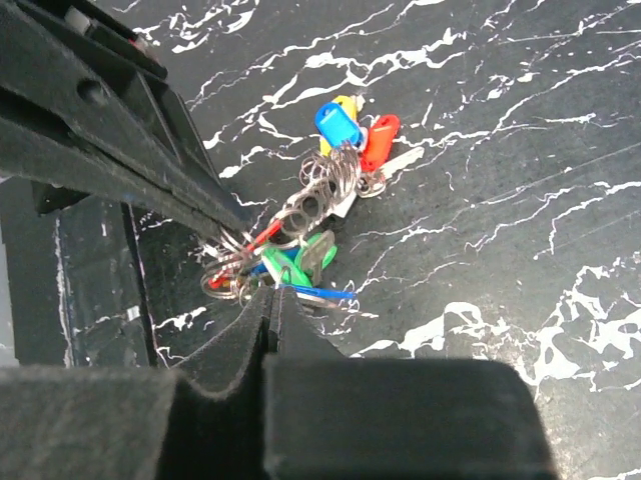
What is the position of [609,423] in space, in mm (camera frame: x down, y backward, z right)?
(96, -231, 150)

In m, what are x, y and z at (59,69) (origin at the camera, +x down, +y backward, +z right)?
(-0.053, -0.129, -0.080)

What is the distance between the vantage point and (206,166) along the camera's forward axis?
19.2 centimetres

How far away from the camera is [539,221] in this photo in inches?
10.51

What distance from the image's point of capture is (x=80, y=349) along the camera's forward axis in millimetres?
323

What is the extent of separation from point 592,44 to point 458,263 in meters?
0.168

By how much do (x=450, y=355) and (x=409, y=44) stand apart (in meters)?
0.221

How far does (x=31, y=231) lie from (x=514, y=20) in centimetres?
41.7

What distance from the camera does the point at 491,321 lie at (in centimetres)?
25.8

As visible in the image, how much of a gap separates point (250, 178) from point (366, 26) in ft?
0.481

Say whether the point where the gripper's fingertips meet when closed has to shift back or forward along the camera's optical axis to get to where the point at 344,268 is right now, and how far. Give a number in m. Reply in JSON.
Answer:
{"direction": "forward", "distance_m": 0.140}

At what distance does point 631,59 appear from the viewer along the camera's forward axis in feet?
0.917

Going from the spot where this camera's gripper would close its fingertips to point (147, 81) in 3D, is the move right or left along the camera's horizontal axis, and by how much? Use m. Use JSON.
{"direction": "left", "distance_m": 0.059}

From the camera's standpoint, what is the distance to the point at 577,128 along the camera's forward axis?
27.6 cm

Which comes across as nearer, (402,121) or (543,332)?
(543,332)

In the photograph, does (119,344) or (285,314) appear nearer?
(285,314)

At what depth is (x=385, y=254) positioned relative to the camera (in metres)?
0.284

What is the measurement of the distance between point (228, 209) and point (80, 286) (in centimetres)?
23.1

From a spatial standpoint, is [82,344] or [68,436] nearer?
[68,436]

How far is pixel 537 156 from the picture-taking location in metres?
0.277

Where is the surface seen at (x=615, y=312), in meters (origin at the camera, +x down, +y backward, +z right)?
(0.040, -0.245, 0.161)

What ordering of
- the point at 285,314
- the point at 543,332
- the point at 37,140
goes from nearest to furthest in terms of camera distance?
1. the point at 285,314
2. the point at 37,140
3. the point at 543,332

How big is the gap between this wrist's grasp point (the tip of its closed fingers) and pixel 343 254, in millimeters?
146

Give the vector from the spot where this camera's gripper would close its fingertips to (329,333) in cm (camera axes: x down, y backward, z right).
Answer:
(4.1, -13.0, 2.1)

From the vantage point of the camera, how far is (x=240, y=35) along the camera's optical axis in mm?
364

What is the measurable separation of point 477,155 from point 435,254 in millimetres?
71

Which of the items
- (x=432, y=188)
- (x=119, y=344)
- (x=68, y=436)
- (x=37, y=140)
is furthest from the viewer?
(x=119, y=344)
